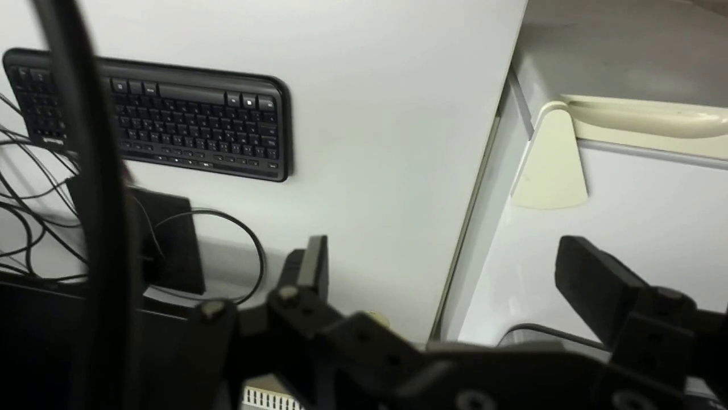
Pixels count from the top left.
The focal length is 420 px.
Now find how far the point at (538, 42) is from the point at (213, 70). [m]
~0.453 metres

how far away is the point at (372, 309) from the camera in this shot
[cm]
~80.1 centimetres

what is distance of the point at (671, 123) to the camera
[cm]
~41.3 centimetres

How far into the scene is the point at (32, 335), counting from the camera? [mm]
~657 millimetres

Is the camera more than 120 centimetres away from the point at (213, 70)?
no

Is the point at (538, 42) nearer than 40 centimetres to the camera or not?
no

